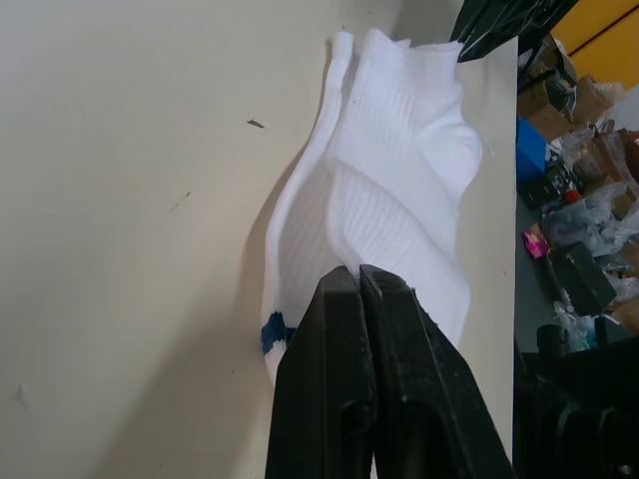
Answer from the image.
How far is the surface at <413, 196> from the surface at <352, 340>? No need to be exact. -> 12 centimeters
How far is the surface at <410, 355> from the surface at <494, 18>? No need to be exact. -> 19 centimeters
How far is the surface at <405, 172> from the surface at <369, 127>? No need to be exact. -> 3 centimeters
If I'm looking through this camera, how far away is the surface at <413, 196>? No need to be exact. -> 18 centimeters
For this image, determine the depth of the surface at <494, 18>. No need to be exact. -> 19 centimeters
